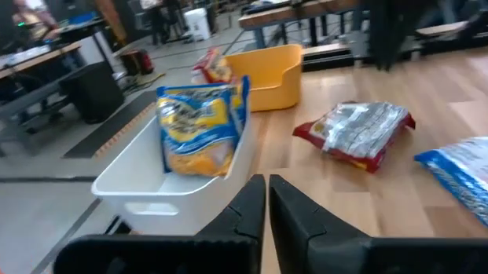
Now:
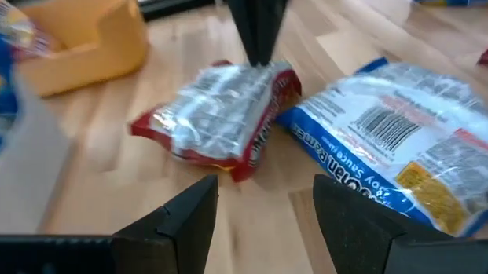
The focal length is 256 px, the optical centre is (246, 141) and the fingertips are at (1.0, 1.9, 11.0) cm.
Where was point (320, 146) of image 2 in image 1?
[451, 177]
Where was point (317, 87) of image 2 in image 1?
[449, 140]
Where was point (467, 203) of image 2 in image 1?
out of view
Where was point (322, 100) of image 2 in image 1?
[458, 148]
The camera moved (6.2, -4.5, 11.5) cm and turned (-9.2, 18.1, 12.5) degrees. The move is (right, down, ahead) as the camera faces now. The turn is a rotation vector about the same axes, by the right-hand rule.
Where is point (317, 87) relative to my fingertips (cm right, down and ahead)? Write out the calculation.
Same point in image 1: (449, 140)
Lens distortion: small, but there's too little parallax to triangulate reliably
Depth by eye: about 24.1 cm
Right of the camera: about 6.8 cm
Down from the camera: about -5.2 cm
Offset = (right, down, depth) - fingertips = (6.8, -5.2, 24.1) - (1.0, 1.9, 11.0) = (5.8, -7.1, 13.1) cm
Would the fingertips close on that exact spot? no
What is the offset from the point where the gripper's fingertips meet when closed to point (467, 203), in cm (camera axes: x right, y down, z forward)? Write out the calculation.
Same point in image 1: out of view, so can't triangulate
Depth by eye: about 11.5 cm
Right of the camera: about 10.1 cm
Down from the camera: about 2.8 cm
Offset = (right, down, depth) - fingertips = (10.1, 2.8, 11.5) - (1.0, 1.9, 11.0) = (9.1, 0.9, 0.5) cm
Would the fingertips close on that exact spot? no
